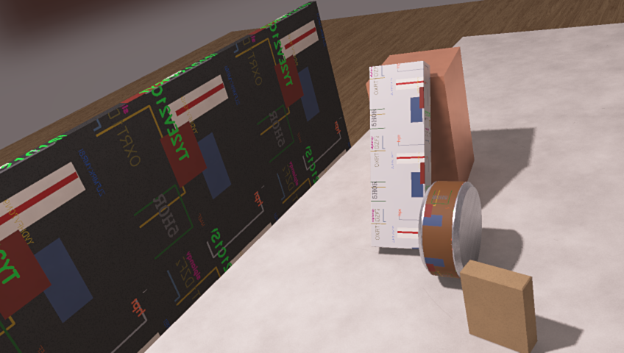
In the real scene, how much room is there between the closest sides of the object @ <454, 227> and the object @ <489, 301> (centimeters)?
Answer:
3
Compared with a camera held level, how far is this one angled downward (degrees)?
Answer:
26
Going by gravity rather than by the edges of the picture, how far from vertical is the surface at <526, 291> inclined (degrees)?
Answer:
1
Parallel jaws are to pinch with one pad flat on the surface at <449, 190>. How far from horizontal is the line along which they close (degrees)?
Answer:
86
